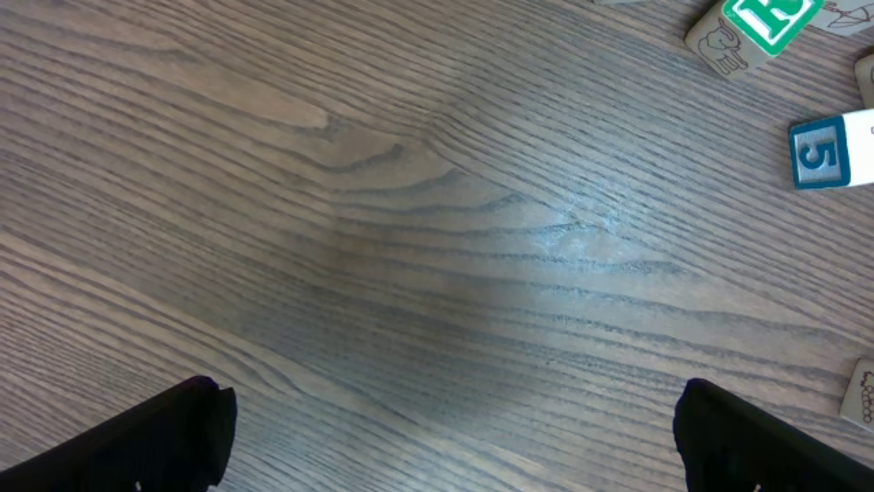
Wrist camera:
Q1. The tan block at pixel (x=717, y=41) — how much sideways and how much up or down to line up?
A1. 122mm to the right and 68mm up in the gripper's frame.

